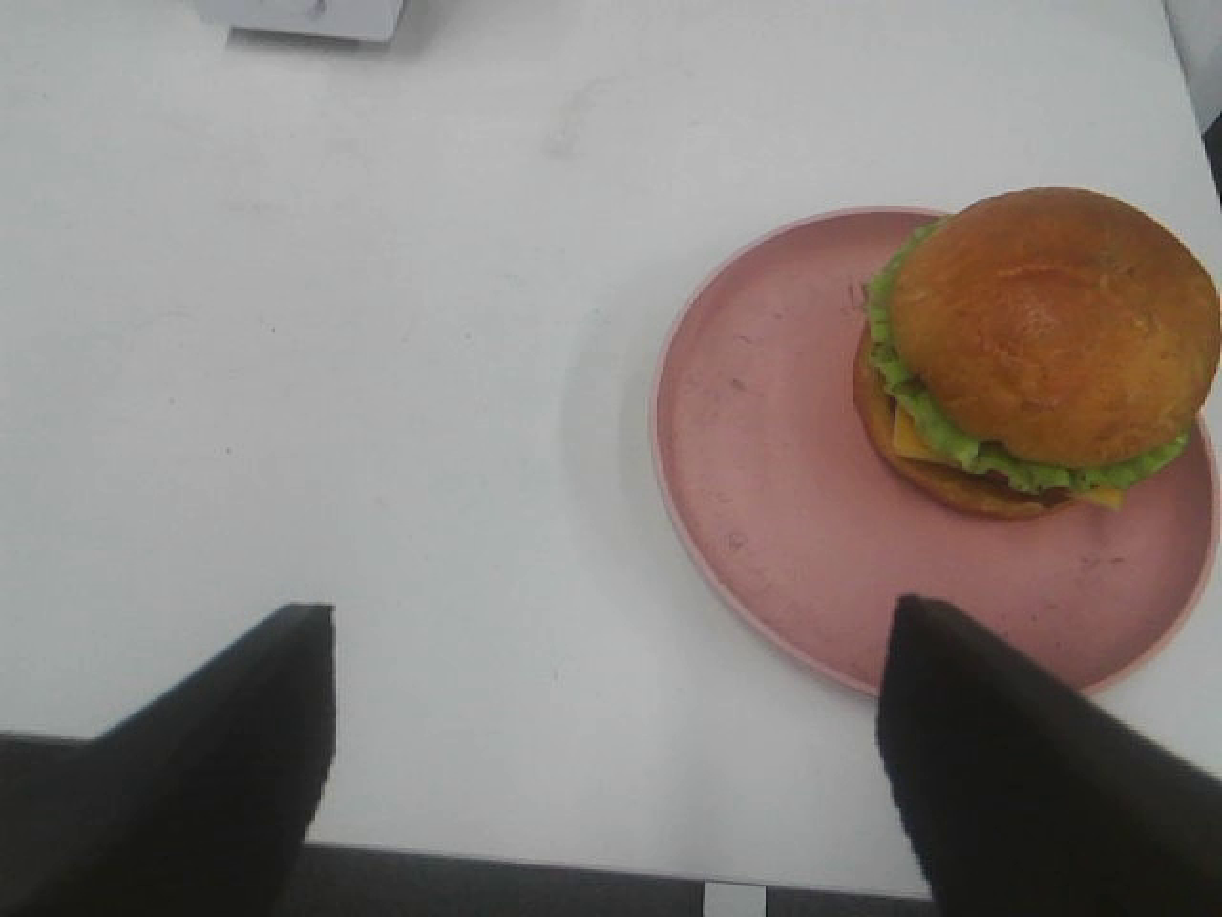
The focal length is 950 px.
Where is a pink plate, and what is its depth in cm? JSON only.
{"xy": [795, 520], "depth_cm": 35.7}
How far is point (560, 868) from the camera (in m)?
0.299
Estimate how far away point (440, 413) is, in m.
0.375
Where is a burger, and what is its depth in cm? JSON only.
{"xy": [1037, 362], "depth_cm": 29.7}
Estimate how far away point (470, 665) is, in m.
0.326
